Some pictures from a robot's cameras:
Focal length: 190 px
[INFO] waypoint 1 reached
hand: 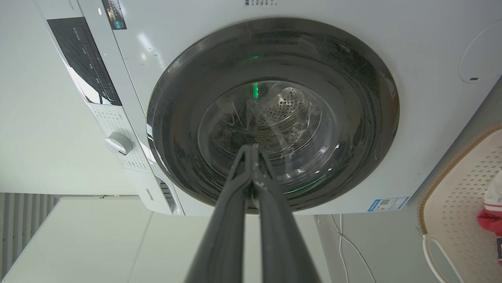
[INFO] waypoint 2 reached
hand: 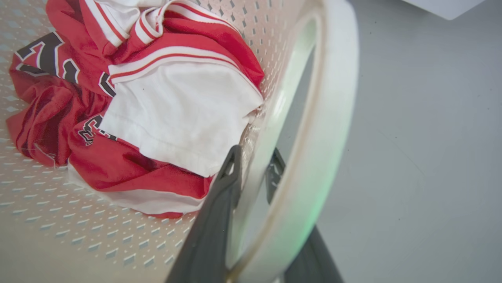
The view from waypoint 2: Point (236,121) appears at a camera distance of 19.9 cm.
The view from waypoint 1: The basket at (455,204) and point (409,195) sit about 17.9 cm from each other.
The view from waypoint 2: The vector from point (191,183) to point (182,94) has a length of 9.2 cm.
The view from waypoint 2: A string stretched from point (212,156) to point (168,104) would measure 6.6 cm.
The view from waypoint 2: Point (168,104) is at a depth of 18.7 cm.
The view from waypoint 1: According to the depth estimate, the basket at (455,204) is 40.6 cm from the camera.
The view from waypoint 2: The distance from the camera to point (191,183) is 20.9 cm.
